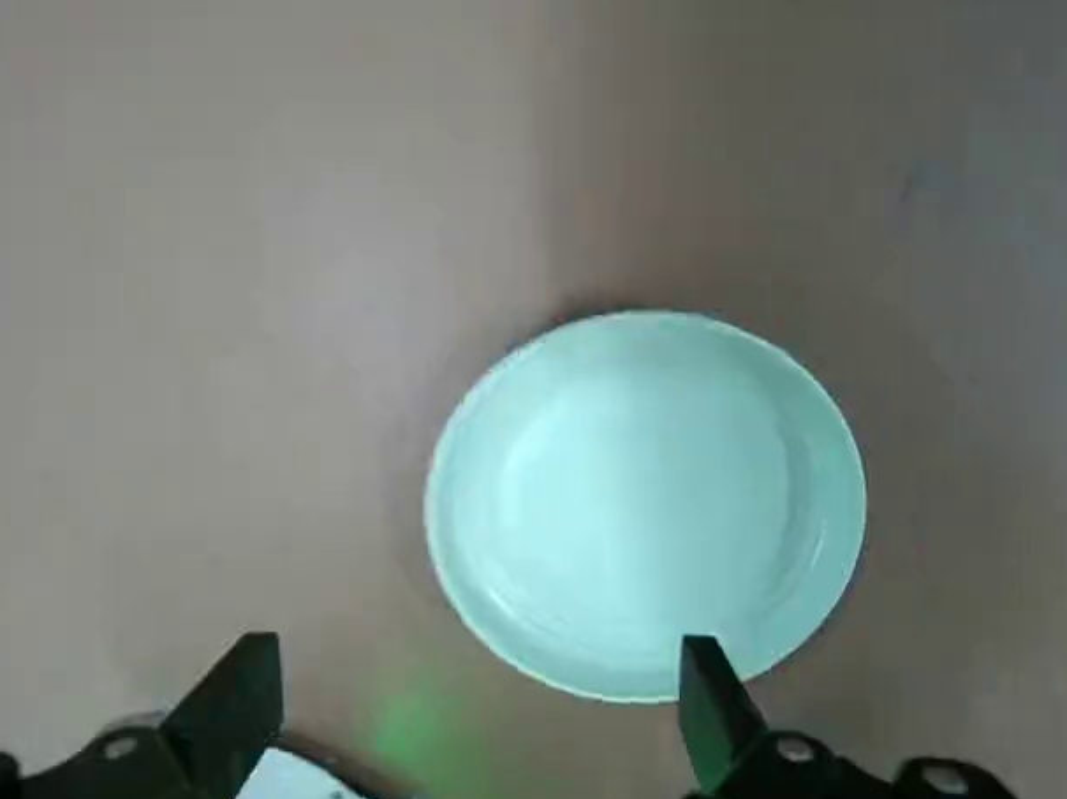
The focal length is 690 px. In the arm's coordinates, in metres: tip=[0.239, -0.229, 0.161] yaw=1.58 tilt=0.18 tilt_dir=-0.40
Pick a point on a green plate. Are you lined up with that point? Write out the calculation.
Green plate: at (647, 502)
Going straight down, the gripper lands at: (535, 430)
Offset right in the picture ≈ 0.053 m
Offset up in the picture ≈ -0.035 m
Picture right, in the arm's axes = (cos(yaw), sin(yaw)) = (cos(1.58), sin(1.58)) = (-0.009, 1.000)
Picture up, in the arm's axes = (-sin(yaw), cos(yaw)) = (-1.000, -0.009)
Move = offset right · picture right + offset up · picture up = 0.053 · (-0.009, 1.000) + (-0.035) · (-1.000, -0.009) = (0.035, 0.053) m
Goal = tip + move = (0.239, -0.229) + (0.035, 0.053) = (0.274, -0.176) m
Distance to move = √(0.035² + 0.053²) = 0.064 m
Lined up (within 0.02 m)? 0.064 ≥ 0.02, so no
